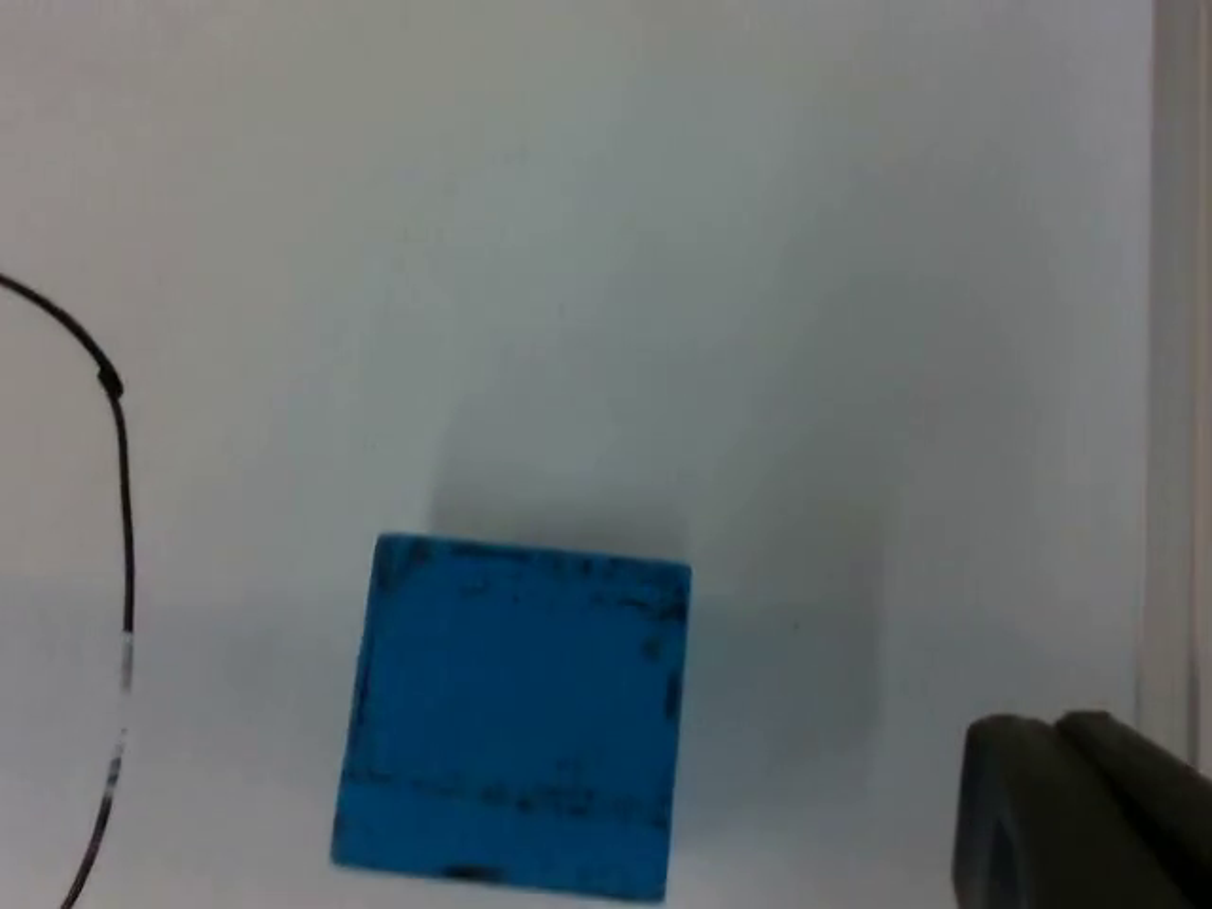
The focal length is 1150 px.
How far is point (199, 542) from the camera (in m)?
0.233
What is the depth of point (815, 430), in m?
0.230
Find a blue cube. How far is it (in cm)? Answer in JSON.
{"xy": [512, 748], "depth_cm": 17.1}
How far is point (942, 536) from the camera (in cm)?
22.4
